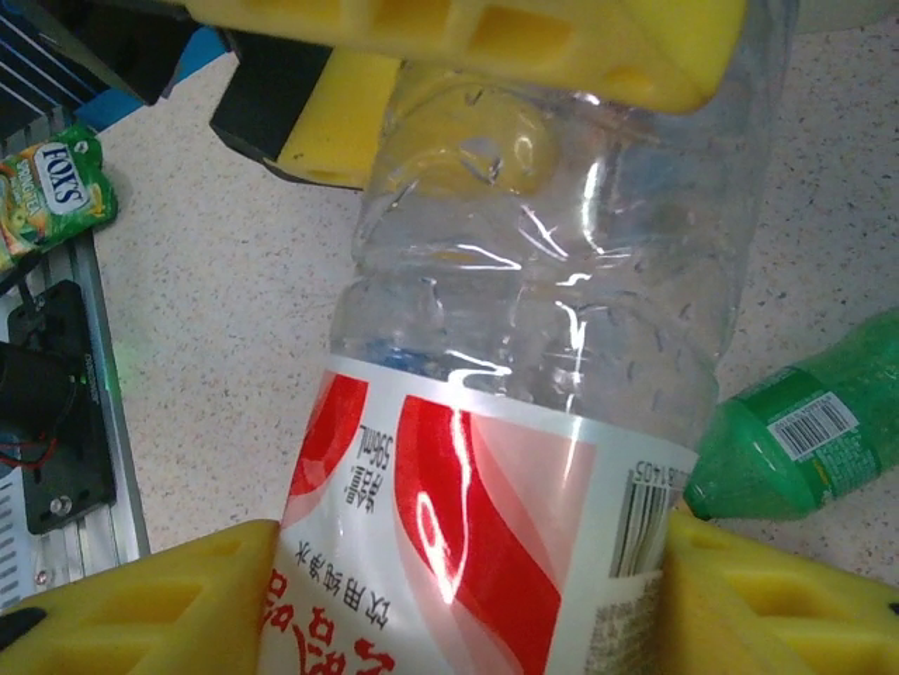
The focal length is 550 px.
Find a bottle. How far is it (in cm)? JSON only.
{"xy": [801, 439], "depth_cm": 23.2}
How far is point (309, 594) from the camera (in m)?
0.07
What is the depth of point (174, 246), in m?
0.45
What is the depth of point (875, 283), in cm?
29.6
